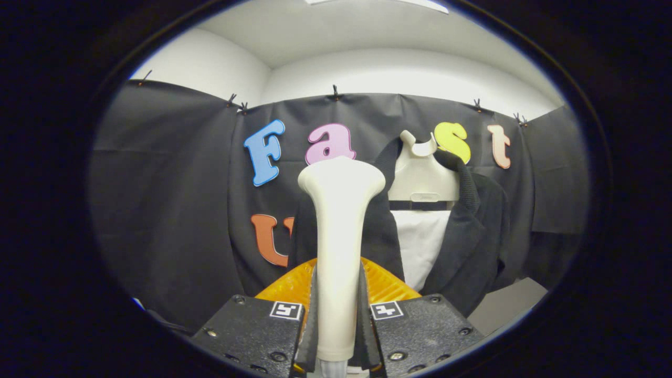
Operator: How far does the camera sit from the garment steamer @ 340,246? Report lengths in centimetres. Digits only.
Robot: 11.4
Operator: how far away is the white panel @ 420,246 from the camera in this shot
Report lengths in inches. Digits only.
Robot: 8.5
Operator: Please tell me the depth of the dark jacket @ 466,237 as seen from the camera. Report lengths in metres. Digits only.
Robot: 0.190
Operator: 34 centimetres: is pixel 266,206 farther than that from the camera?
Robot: Yes.
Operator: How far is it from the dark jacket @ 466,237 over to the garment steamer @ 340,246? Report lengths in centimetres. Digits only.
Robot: 20.7
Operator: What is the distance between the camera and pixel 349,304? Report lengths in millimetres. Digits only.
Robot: 89
